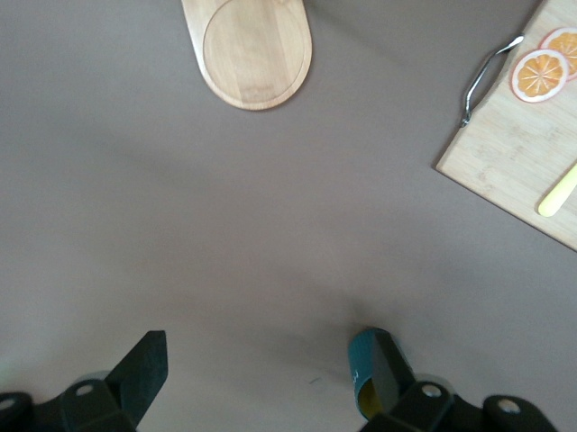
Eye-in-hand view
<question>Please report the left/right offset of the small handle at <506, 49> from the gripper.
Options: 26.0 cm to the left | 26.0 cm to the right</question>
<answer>26.0 cm to the right</answer>
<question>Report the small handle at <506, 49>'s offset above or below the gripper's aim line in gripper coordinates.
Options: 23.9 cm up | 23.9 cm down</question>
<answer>23.9 cm up</answer>
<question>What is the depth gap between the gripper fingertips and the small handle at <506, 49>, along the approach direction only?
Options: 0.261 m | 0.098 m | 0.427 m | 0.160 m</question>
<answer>0.261 m</answer>
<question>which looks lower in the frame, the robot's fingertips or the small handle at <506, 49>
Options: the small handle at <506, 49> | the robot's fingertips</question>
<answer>the robot's fingertips</answer>
